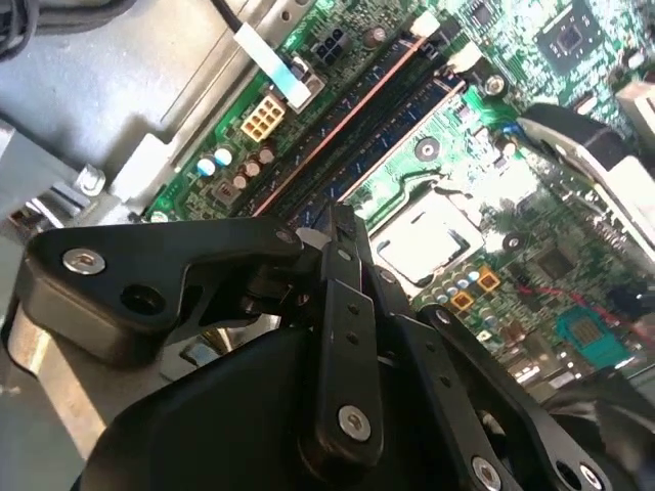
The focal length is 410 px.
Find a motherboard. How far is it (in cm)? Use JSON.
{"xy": [501, 242], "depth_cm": 22.1}
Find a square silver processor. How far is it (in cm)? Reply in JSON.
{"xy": [428, 237], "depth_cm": 21.4}
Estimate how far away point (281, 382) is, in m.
0.073
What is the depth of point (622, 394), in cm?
19.1
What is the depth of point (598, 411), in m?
0.194
